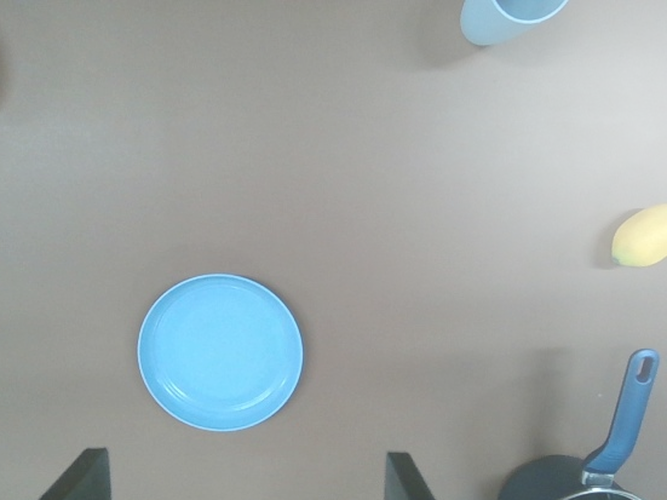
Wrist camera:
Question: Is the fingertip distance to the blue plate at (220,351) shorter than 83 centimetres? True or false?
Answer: True.

